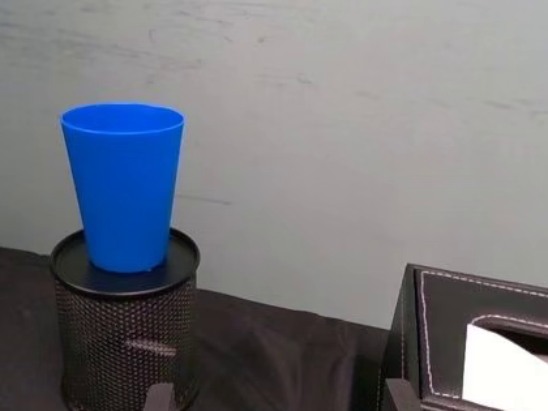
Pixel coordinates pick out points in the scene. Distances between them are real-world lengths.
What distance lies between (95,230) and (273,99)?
44.0 cm

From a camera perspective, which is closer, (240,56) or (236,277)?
(240,56)

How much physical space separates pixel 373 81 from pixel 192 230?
33.2cm

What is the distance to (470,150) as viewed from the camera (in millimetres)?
653

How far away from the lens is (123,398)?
0.286 metres

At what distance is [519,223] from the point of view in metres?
0.677

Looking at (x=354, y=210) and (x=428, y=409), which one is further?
(x=354, y=210)

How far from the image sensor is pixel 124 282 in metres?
0.267

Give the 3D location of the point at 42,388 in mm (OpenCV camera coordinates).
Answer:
(-149, 118, 316)

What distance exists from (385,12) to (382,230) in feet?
0.908

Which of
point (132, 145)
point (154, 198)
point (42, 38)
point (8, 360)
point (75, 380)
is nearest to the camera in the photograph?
point (132, 145)

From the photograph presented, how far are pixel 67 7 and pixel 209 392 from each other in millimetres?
565

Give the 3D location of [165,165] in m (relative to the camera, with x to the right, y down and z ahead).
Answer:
(-0.055, -0.020, 0.258)

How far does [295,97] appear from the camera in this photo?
26.16 inches

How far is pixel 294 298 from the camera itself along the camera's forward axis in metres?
0.783

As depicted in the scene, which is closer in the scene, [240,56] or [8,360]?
[8,360]

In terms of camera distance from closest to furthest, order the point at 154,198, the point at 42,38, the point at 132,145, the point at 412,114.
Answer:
the point at 132,145 < the point at 154,198 < the point at 412,114 < the point at 42,38

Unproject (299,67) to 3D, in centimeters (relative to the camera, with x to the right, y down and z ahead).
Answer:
(3.1, -17.1, 65.0)

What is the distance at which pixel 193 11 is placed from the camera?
647mm

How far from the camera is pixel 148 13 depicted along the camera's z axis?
0.658 m

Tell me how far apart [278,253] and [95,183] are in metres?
0.521

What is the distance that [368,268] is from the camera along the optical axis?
739mm

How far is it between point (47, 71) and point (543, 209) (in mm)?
686
